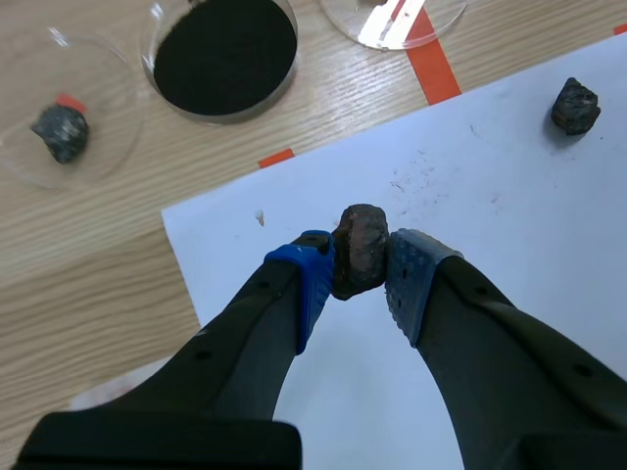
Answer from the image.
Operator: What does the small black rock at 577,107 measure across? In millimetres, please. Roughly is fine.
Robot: 23
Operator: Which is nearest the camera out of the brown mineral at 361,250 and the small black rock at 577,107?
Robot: brown mineral
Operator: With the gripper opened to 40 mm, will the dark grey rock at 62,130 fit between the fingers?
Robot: yes
